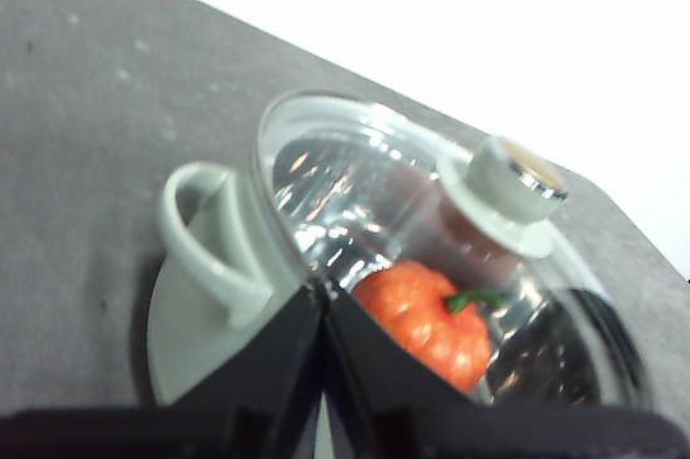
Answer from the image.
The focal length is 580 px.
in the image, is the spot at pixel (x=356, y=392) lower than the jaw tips yes
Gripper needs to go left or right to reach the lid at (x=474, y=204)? right
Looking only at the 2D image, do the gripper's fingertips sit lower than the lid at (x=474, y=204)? yes
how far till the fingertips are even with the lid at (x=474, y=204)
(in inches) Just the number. 5.2
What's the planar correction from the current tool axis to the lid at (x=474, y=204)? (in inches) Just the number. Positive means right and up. 2.8, -1.3
